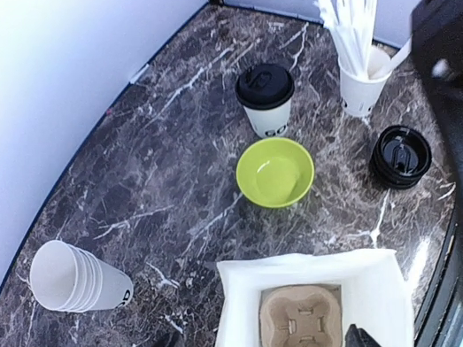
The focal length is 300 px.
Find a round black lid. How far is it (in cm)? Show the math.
Location: (266, 85)
Opposite edges: (235, 86), (294, 86)
Size in pixels = 294 − 235 = 59 px
Physical size ≈ 8.5 cm
Distance = focal length × physical size / size in pixels = 300 × 8.5 / 59 = 43.2 cm
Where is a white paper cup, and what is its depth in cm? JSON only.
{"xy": [359, 92], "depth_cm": 44.8}
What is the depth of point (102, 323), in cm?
42.9
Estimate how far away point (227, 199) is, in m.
0.489
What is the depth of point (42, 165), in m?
0.528
